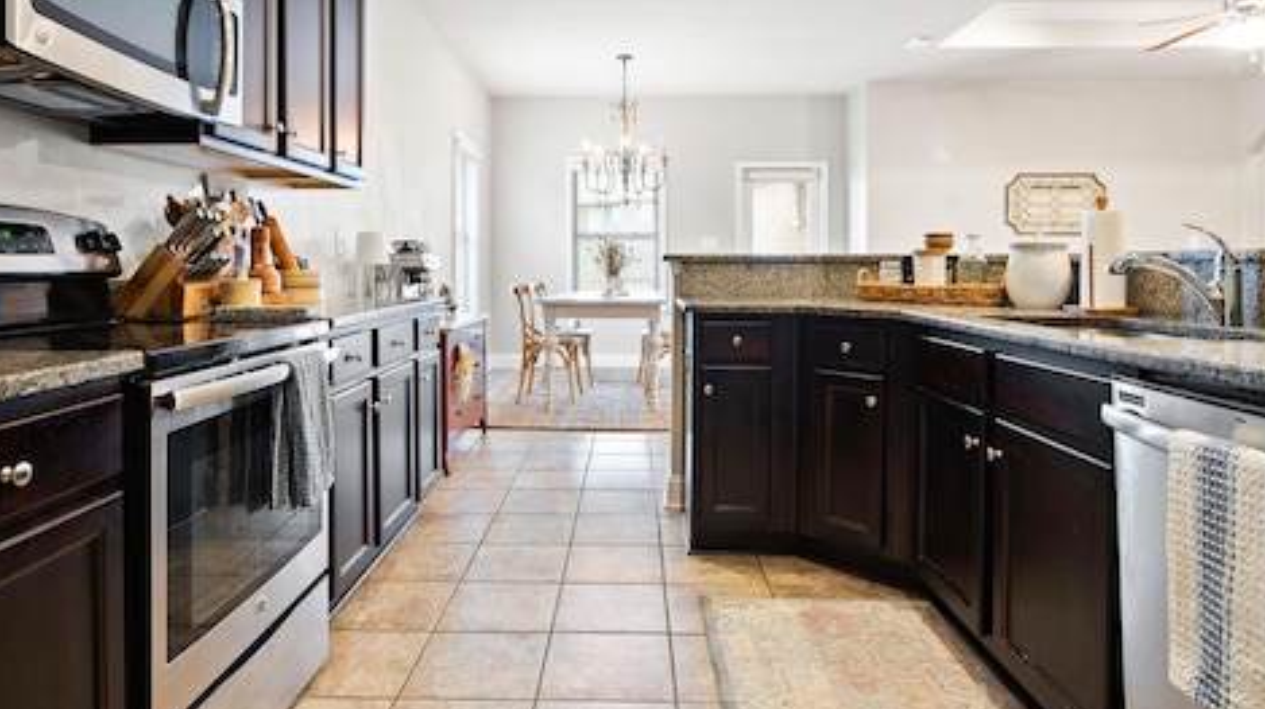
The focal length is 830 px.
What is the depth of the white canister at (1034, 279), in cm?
285.9
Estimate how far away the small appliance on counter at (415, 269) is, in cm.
388.8
